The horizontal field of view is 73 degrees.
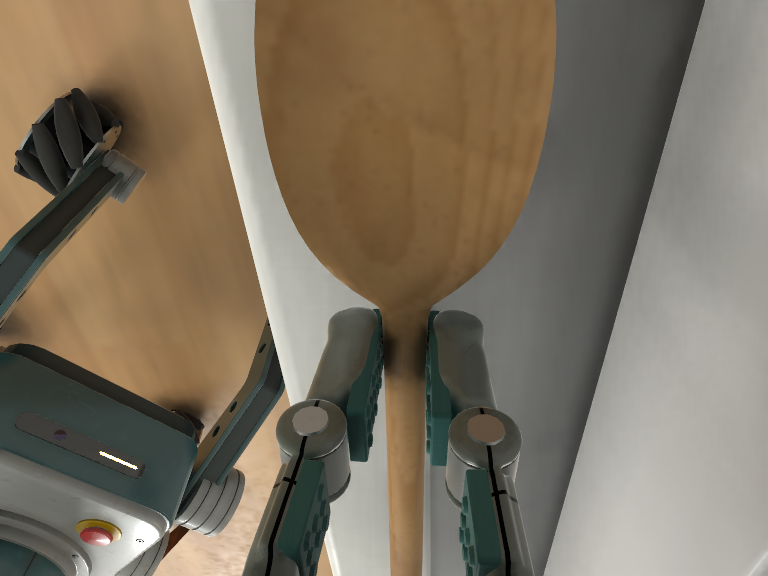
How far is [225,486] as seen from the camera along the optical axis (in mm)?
677

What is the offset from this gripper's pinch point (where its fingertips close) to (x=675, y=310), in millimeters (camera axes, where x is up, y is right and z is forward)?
(12, 63, 1)

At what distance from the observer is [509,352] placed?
0.178 metres

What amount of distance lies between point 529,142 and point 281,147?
4.3cm

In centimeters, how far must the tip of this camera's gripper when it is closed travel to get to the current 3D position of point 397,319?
1.2

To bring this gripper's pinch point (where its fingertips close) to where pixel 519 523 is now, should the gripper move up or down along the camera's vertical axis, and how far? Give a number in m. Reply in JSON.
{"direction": "down", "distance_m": 0.019}

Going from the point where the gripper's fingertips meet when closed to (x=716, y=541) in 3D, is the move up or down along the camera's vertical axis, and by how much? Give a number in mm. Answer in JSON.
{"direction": "down", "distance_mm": 35}

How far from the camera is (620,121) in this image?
5.09 inches

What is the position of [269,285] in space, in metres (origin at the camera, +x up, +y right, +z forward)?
(0.001, -0.035, 0.158)

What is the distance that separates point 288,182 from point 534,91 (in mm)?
45

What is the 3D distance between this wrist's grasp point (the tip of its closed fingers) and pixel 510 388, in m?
0.084

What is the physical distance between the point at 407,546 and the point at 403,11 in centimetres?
15.9

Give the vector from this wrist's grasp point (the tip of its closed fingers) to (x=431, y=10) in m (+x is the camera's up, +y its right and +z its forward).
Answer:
(0.061, 0.003, -0.038)

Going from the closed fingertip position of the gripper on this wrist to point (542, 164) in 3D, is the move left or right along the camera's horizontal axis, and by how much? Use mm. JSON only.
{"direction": "right", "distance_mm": 37}

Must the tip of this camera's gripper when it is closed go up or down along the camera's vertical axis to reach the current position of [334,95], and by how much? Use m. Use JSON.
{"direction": "up", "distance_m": 0.051}

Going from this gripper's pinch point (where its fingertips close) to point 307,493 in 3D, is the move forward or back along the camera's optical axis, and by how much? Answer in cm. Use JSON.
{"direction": "back", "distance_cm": 3.7}

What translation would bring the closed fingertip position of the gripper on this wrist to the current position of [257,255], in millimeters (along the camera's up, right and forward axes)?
(27, -42, 33)

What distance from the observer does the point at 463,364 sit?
10.6cm

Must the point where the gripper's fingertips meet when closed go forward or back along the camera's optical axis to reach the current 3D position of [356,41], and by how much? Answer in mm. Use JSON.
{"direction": "back", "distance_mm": 35}

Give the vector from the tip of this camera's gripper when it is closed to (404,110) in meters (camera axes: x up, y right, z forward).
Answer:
(0.049, -0.001, -0.027)
